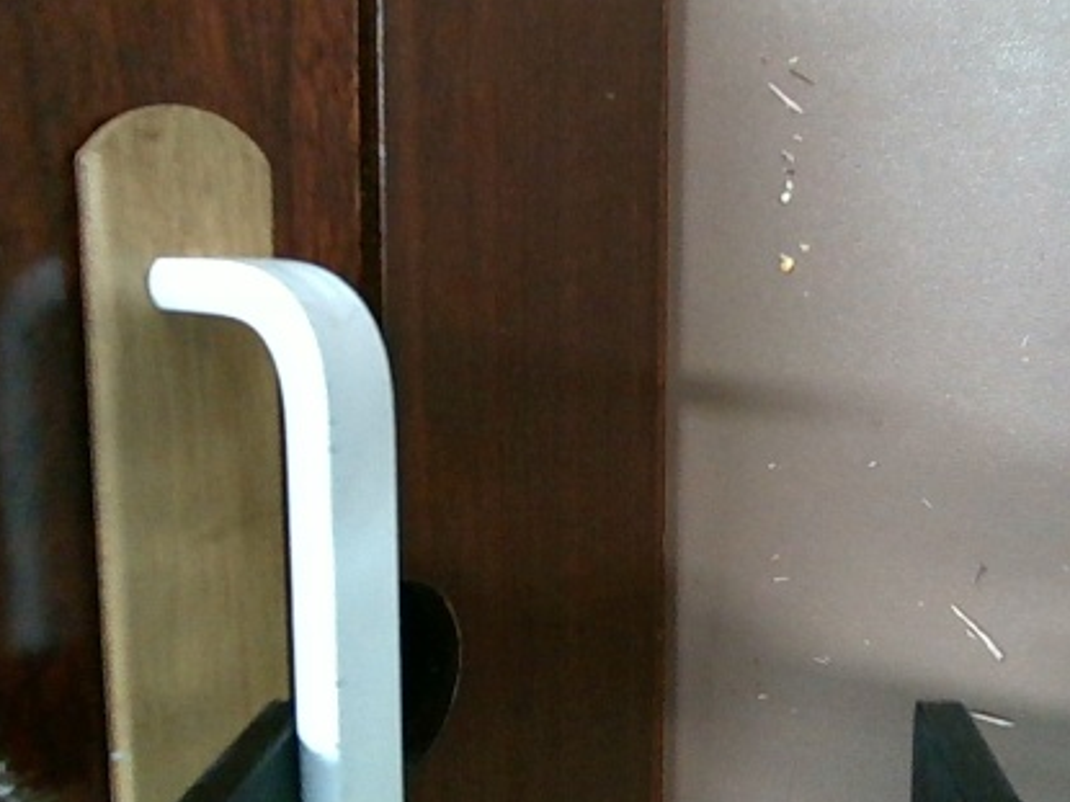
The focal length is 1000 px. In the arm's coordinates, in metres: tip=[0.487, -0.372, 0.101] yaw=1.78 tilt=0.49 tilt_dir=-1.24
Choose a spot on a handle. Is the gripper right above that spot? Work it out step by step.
Handle: at (344, 558)
Spot straight below the gripper: (844, 540)
Error right in the image ≈ -0.016 m
Error up in the image ≈ 0.042 m
Image right, in the arm's axes = (cos(yaw), sin(yaw)) = (cos(1.78), sin(1.78)) = (-0.208, 0.978)
Image up, in the arm's axes = (-sin(yaw), cos(yaw)) = (-0.978, -0.208)
Move = error right × image right + error up × image up = -0.016 × (-0.208, 0.978) + 0.042 × (-0.978, -0.208) = (-0.038, -0.024) m
Target = tip + move = (0.487, -0.372) + (-0.038, -0.024) = (0.449, -0.396) m
Length of the move = √((-0.038)² + (-0.024)²) = 0.045 m
Lined up (within 0.02 m)? 0.045 ≥ 0.02, so no
